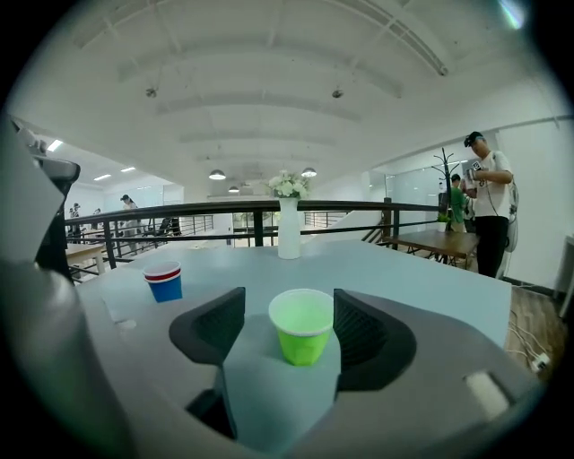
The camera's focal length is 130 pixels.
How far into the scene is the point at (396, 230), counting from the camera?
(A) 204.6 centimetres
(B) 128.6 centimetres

B

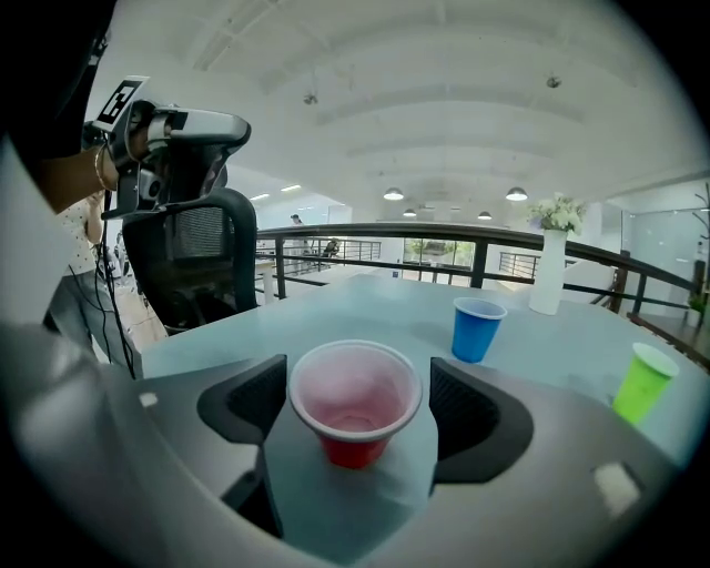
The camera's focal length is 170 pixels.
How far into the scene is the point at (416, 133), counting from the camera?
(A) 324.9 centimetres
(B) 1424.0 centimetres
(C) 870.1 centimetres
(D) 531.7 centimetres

A

